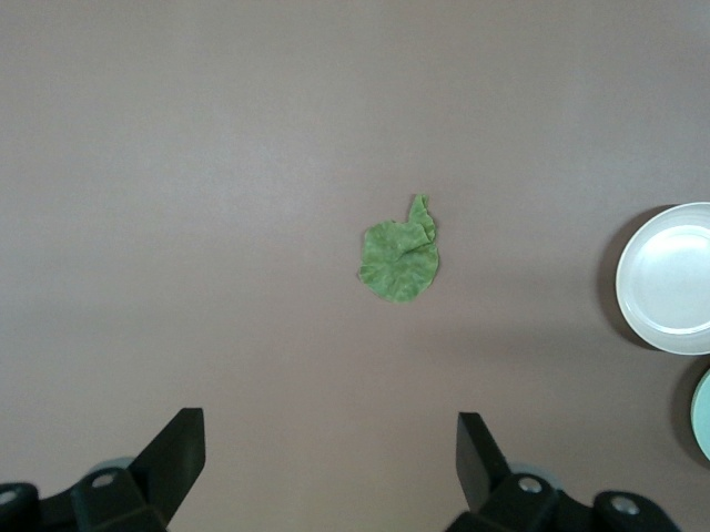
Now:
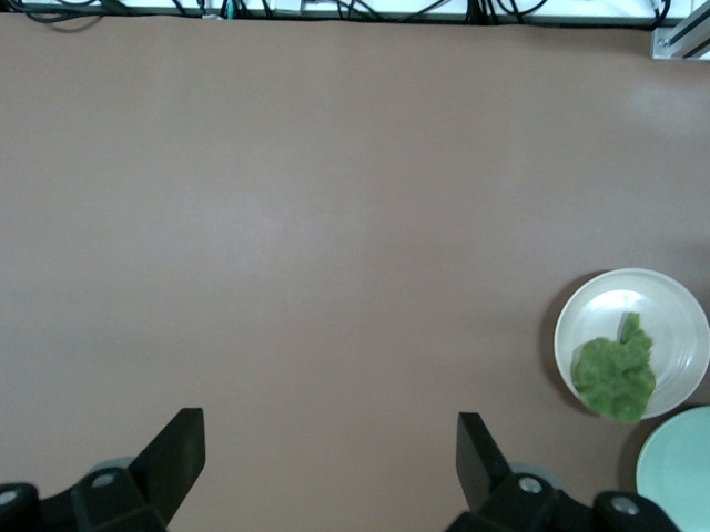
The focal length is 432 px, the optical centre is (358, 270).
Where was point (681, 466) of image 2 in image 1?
out of view
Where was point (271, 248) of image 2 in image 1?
[317, 188]
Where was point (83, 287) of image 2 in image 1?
[119, 234]
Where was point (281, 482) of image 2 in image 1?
[333, 426]
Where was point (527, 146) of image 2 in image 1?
[592, 72]
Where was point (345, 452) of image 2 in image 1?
[398, 395]
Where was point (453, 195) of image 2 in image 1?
[511, 127]
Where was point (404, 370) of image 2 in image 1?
[458, 312]
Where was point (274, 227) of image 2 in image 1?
[320, 166]
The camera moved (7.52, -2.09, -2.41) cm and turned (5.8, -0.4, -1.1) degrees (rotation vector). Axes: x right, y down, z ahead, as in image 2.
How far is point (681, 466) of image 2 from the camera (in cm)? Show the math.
Match in image 1: out of view, so can't triangulate
Depth ≈ 56.5 cm
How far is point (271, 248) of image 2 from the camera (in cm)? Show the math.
Match in image 1: (317, 188)
Lens distortion: small
With the camera's turn undone = (317, 188) rotated by (-5.8, 0.4, 1.1) degrees = (322, 232)
Shift in x = 322 − 271 = 51 px
Pixels from centre = 322 − 358 = -36 px
Depth = (focal length × move right − pixels from centre × move ahead) ÷ shift = (432 × 7.52 − (-36) × (-2.41)) ÷ 51 = (3248.64 − 86.76) ÷ 51 = 3161.88 ÷ 51 = 62.0 cm
